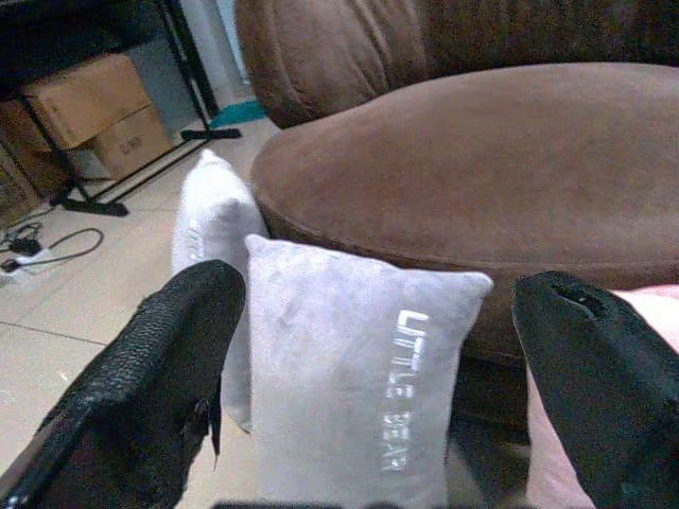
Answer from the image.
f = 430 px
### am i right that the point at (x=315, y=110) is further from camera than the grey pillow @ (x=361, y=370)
Yep.

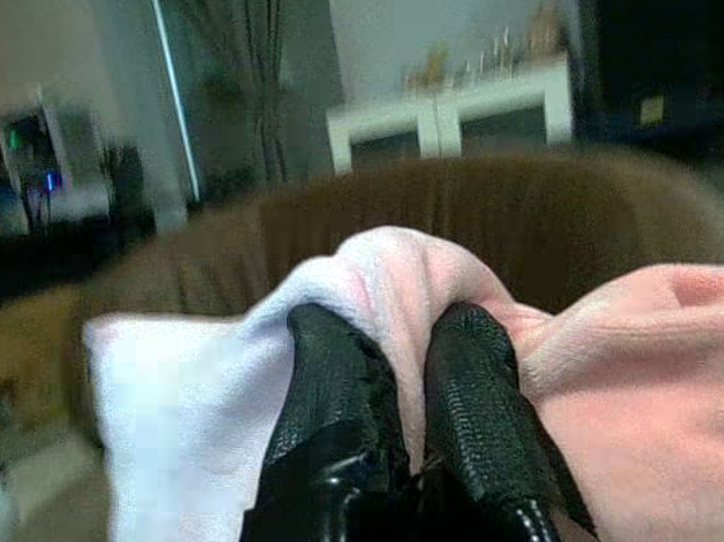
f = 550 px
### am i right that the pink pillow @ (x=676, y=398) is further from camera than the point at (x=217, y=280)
Nope.

